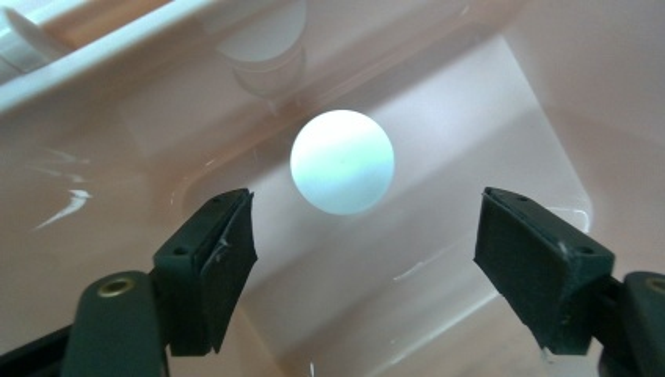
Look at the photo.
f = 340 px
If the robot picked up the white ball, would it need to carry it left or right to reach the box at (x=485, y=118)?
Right
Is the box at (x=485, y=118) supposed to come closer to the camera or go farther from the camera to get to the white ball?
Closer
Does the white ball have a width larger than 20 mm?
Yes
